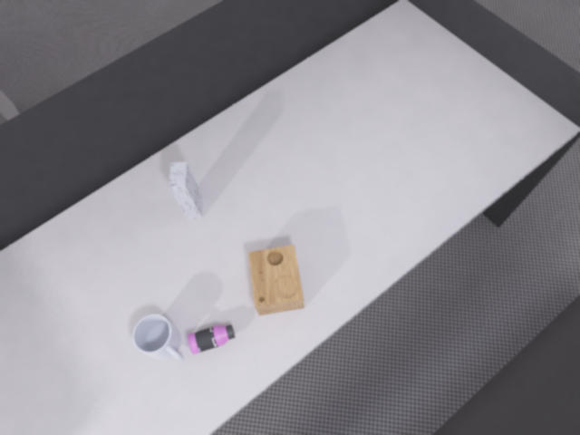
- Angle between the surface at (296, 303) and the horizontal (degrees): 88
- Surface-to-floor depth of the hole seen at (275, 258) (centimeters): 2.5
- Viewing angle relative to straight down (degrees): 26
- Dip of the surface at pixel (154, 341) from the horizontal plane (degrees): 0
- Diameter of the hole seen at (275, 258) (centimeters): 3.5
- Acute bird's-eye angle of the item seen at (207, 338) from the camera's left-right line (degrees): 17
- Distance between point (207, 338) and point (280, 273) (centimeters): 20.2
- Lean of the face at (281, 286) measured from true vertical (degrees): 90
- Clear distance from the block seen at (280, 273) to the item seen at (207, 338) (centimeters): 6.0
